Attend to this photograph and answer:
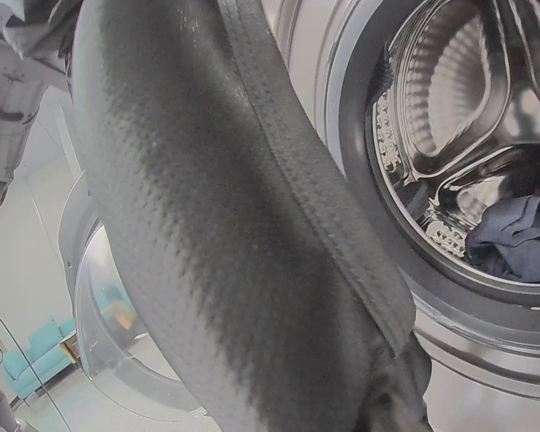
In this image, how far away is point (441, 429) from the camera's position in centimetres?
26.5

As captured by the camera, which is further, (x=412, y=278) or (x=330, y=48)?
(x=412, y=278)

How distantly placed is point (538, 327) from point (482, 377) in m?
0.10

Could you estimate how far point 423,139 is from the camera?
1.347 ft

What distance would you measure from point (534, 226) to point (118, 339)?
24.69 inches

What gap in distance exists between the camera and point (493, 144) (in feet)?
0.93

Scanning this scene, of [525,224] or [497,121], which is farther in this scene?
[497,121]

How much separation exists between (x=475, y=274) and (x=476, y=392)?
0.15 m

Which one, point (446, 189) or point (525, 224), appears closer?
point (525, 224)

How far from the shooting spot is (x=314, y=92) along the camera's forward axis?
228 millimetres

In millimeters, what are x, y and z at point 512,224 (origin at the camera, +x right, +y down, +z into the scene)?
(286, 3, 201)

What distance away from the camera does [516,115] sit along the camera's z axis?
0.760ft

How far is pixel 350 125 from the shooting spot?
0.22 m

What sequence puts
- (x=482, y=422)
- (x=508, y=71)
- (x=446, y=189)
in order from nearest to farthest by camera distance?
(x=482, y=422) < (x=508, y=71) < (x=446, y=189)

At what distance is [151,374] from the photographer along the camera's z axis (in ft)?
1.13

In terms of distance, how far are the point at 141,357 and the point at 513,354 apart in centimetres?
50.7

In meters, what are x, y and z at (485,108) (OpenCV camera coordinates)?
(0.328, -0.183, 0.274)

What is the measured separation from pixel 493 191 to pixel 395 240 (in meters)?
0.29

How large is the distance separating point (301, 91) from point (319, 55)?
45mm

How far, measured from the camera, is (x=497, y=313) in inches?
6.39

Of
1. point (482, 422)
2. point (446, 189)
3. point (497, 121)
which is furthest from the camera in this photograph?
point (446, 189)

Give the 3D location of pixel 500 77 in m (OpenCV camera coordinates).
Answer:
(0.323, -0.222, 0.232)

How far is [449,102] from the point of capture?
0.34 m
